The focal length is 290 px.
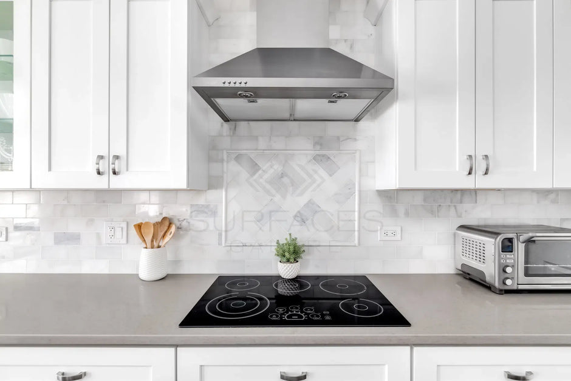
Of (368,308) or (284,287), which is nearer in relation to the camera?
(368,308)

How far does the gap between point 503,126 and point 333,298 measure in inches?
45.0

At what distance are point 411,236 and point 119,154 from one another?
5.37 feet

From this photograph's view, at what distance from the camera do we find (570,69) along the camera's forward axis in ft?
4.54

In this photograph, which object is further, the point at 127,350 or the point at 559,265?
the point at 559,265

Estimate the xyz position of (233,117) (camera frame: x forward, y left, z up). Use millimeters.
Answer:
(1625, 291, 408)

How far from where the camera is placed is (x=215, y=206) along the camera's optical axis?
1727mm

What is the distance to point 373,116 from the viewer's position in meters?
1.72

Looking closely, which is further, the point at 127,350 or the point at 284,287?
the point at 284,287

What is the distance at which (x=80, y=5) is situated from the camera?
1369 millimetres

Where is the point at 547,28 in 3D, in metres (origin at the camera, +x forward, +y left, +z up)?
(1.38, -1.25, 0.77)

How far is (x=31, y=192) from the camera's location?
67.5 inches

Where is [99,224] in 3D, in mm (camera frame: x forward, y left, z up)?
(1721, 1100, -202)

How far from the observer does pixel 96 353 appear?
3.35 feet

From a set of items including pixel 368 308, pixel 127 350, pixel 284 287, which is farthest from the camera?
pixel 284 287

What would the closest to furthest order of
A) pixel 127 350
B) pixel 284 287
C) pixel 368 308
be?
pixel 127 350, pixel 368 308, pixel 284 287

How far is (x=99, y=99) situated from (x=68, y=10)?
0.45m

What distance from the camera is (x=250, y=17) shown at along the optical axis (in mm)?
1722

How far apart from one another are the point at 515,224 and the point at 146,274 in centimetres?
214

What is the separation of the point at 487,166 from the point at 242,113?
4.00 feet

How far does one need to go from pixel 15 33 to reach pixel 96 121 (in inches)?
22.3

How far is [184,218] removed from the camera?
1.72 meters

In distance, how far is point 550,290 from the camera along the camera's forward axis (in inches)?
55.7
